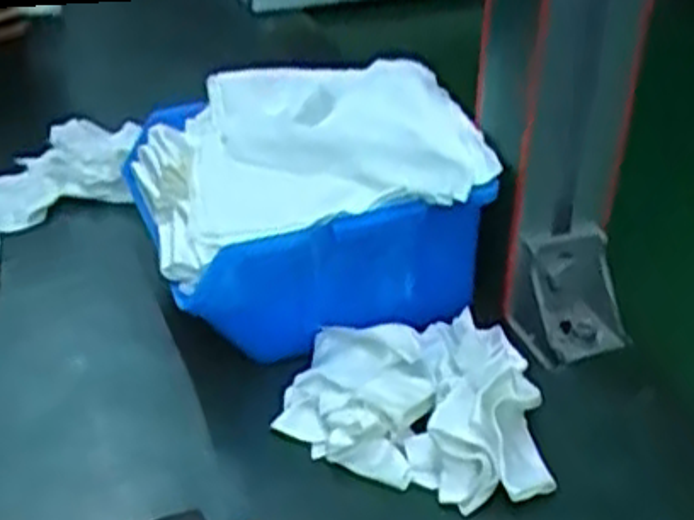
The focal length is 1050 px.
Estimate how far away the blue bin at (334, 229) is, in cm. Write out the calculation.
Endpoints: (121, 172), (501, 172)
Real span ≈ 16.3 cm
Span in the image = 501 - 121 = 380 px
Depth = focal length · real span / span in the image = 1050 · 16.3 / 380 = 45.0 cm
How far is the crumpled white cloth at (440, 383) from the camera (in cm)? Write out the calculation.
Endpoints: (282, 400), (541, 400)
Real span ≈ 9.7 cm
Span in the image = 541 - 282 = 259 px
Depth = focal length · real span / span in the image = 1050 · 9.7 / 259 = 39.3 cm
